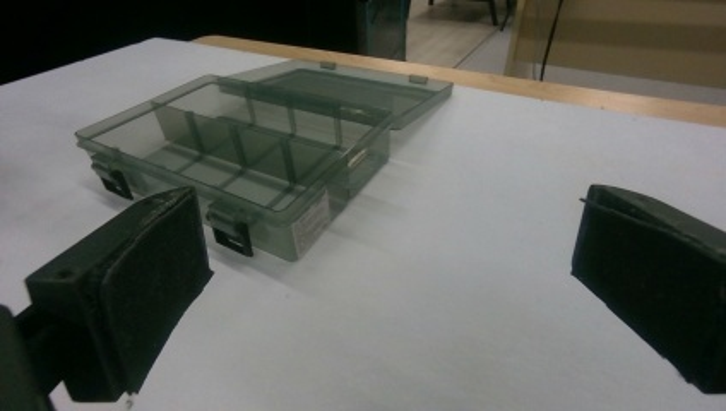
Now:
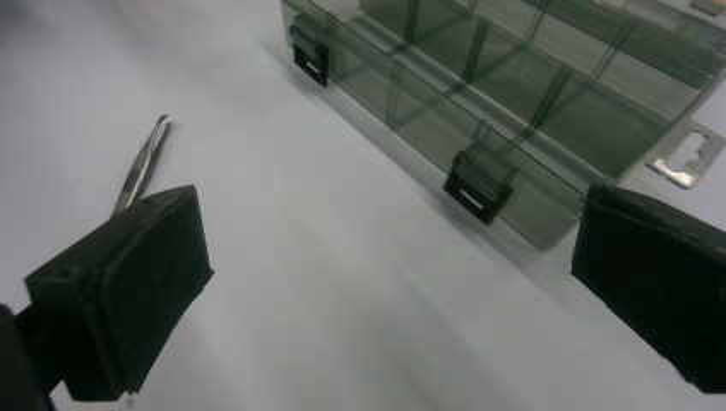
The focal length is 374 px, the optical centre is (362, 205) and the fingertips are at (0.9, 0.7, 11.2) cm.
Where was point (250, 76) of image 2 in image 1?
[70, 209]
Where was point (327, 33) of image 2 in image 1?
[117, 162]
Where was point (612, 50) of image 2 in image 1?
[336, 120]
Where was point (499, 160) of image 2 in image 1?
[227, 207]
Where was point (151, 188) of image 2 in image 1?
out of view
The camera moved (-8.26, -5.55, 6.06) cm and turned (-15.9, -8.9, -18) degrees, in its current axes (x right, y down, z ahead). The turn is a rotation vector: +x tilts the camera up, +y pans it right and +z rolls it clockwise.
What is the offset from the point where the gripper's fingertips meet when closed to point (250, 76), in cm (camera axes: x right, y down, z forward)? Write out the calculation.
Same point in image 1: (70, 209)
Lens distortion: small
With the camera's turn undone = (70, 209) rotated by (15.9, 8.9, 18) degrees = (166, 29)
Parallax in x = 166 - 250 = -84 px
Pixels from centre = 166 - 362 = -196 px
Depth = (focal length * move right - pixels from centre * move ahead) / parallax = (374 * (-8.26) - (-196) * 6.06) / (-84) = (-3089.24 - (-1187.76)) / (-84) = -1901.48 / (-84) = 22.6 cm
Right of the camera = (x - centre x) * depth / focal length = (250 - 362) * 22.6 / 374 = -6.8 cm
Down from the camera = (y - centre y) * depth / focal length = (76 - 205) * 22.6 / 374 = -7.8 cm
Offset = (right, down, depth) - fingertips = (-6.8, -7.8, 22.6) - (0.9, 0.7, 11.2) = (-7.7, -8.5, 11.4) cm
Between the fingers? no
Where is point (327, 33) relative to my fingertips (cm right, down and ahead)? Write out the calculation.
Same point in image 1: (117, 162)
Lens distortion: small
With the camera's turn undone = (117, 162) rotated by (15.9, 8.9, 18) degrees = (214, -8)
Parallax in x = 214 - 327 = -113 px
Pixels from centre = 214 - 362 = -148 px
Depth = (focal length * move right - pixels from centre * move ahead) / parallax = (374 * (-8.26) - (-148) * 6.06) / (-113) = (-3089.24 - (-896.88)) / (-113) = -2192.36 / (-113) = 19.4 cm
Right of the camera = (x - centre x) * depth / focal length = (327 - 362) * 19.4 / 374 = -1.8 cm
Down from the camera = (y - centre y) * depth / focal length = (33 - 205) * 19.4 / 374 = -8.9 cm
Offset = (right, down, depth) - fingertips = (-1.8, -8.9, 19.4) - (0.9, 0.7, 11.2) = (-2.7, -9.6, 8.2) cm
Between the fingers? no
